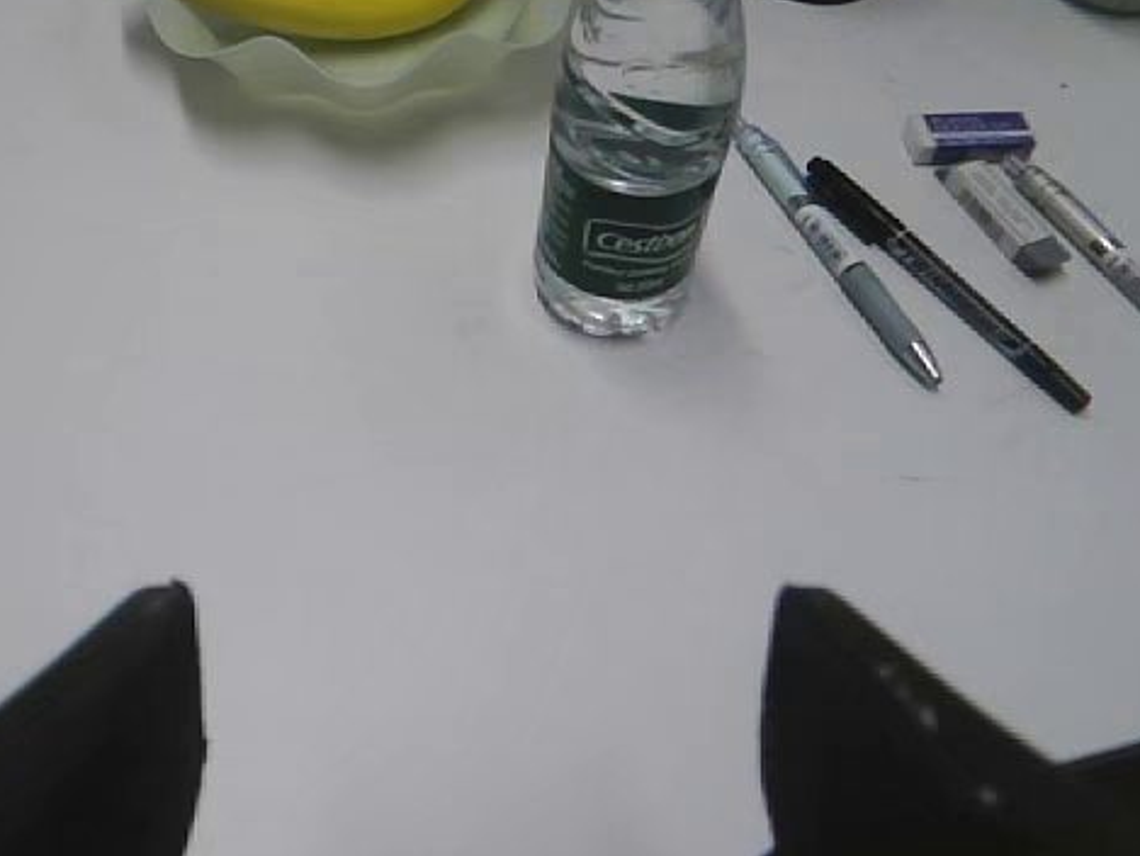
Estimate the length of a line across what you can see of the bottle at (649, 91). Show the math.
Physical span ≈ 5.5 cm
Opposite edges: (559, 73), (738, 109)
Apparent span = √((738 − 559)² + (109 − 73)²) = 183 px
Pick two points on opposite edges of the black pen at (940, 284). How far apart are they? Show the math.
Physical span ≈ 13.8 cm
Opposite edges: (807, 164), (1080, 410)
Apparent span = √((1080 − 807)² + (410 − 164)²) = 367 px
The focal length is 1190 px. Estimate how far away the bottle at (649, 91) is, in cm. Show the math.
Distance from the camera = focal length × physical span ÷ apparent span = 1190 × 5.5 ÷ 183 = 35.8 cm
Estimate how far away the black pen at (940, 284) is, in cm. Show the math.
Distance from the camera = focal length × physical span ÷ apparent span = 1190 × 13.8 ÷ 367 = 44.7 cm
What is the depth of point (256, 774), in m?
0.342
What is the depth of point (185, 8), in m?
0.497
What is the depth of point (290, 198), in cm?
47.9
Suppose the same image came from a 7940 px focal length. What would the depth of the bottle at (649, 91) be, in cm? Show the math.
Distance from the camera = focal length × physical span ÷ apparent span = 7940 × 5.5 ÷ 183 = 238.6 cm
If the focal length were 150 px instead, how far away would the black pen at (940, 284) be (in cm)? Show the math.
Distance from the camera = focal length × physical span ÷ apparent span = 150 × 13.8 ÷ 367 = 5.6 cm
